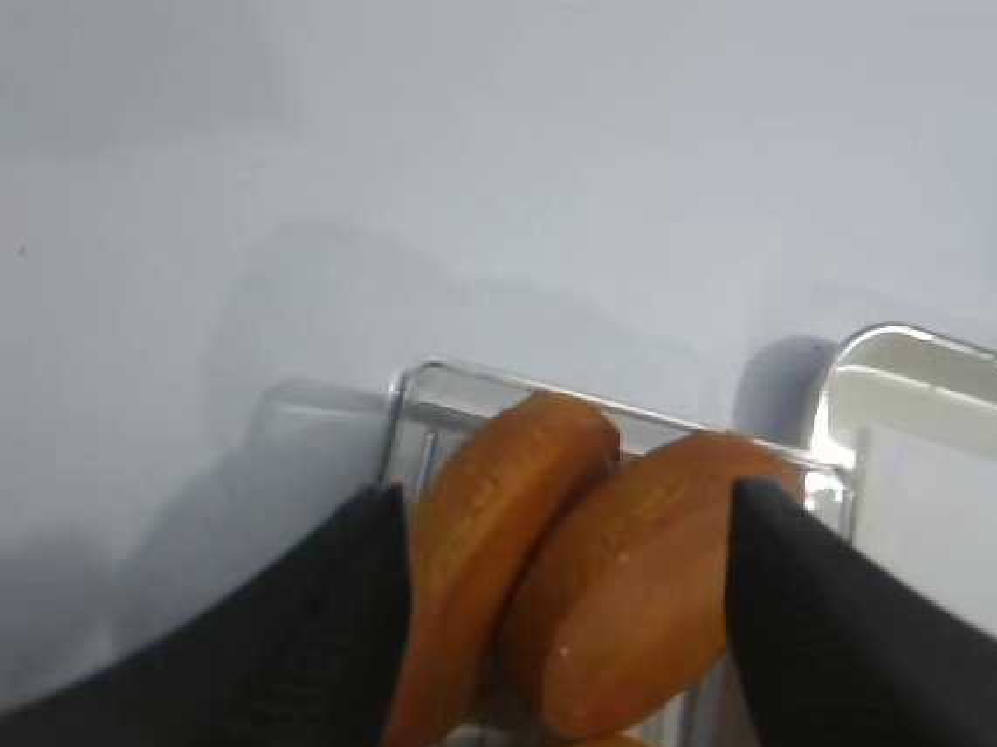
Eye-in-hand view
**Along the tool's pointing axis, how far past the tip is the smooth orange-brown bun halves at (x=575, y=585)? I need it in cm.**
6.2 cm

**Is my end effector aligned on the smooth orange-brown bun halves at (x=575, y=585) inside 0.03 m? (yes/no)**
no

